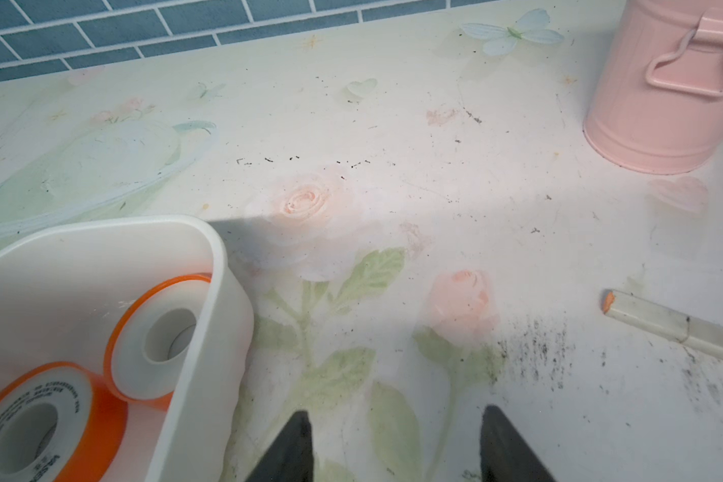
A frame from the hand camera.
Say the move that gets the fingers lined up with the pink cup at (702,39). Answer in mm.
Right: 170 millimetres, up: 89 millimetres.
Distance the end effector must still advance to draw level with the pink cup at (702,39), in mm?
148 millimetres.
